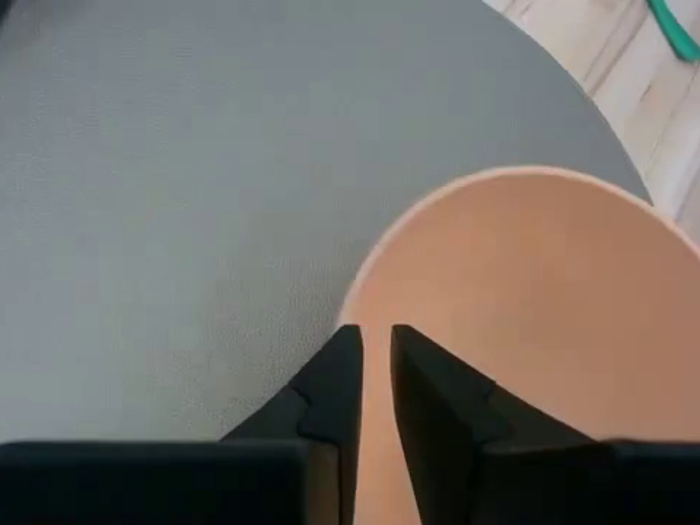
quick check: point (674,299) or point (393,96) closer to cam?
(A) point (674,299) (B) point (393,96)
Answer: A
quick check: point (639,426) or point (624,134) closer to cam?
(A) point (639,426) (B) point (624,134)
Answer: A
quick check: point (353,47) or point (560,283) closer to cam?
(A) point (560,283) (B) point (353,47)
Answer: A
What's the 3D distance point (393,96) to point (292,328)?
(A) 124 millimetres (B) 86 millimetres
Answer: A
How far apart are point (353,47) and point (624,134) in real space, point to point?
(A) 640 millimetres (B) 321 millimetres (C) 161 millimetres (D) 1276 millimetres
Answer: C
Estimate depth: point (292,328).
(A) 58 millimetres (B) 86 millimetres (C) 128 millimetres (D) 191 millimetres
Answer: D
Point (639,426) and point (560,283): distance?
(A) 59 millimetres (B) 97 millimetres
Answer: A
